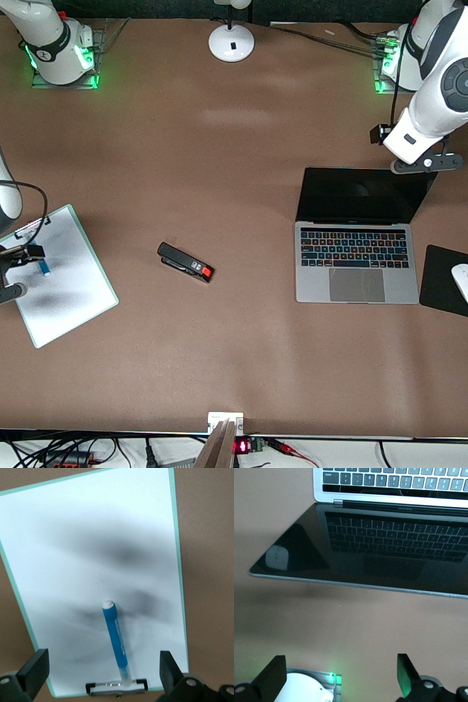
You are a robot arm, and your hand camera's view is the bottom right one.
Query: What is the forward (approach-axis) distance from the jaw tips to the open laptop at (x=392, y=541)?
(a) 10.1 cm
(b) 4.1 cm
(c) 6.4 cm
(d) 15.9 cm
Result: c
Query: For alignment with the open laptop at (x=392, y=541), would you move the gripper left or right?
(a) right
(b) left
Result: a
